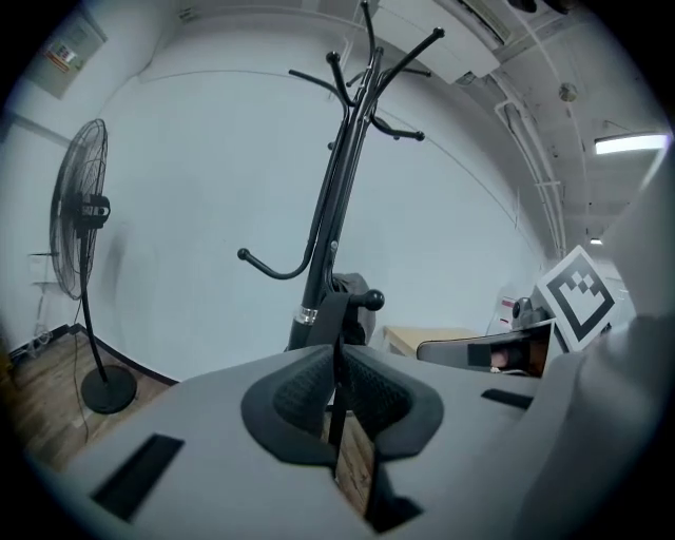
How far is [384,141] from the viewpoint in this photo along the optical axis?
870mm

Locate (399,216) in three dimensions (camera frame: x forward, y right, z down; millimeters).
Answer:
(944, 381, -330)

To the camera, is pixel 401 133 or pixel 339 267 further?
pixel 339 267

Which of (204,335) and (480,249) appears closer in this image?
(204,335)

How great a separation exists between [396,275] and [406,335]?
38.1cm

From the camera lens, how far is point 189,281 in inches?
25.55

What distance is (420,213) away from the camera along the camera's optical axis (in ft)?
3.261

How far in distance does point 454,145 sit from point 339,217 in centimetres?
171.1

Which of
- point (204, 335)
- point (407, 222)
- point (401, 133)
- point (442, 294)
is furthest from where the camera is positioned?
point (442, 294)

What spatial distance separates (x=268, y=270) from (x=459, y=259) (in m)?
1.453

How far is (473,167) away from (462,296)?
1303 millimetres

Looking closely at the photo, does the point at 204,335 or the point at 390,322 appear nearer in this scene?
the point at 204,335

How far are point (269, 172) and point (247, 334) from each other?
863mm

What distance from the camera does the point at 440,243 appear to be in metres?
1.072

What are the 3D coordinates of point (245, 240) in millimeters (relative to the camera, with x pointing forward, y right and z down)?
(715, -459, -138)

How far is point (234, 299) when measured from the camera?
2.379 ft

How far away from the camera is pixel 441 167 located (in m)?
1.030

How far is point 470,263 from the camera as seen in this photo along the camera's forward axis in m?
1.224

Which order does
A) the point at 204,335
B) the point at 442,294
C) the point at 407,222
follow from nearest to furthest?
the point at 204,335, the point at 407,222, the point at 442,294

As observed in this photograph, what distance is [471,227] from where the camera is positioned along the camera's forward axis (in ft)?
3.913

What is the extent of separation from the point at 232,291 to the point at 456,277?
158.8cm

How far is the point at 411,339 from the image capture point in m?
0.860

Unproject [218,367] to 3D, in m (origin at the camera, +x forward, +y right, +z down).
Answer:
(0.726, -0.708, 0.585)
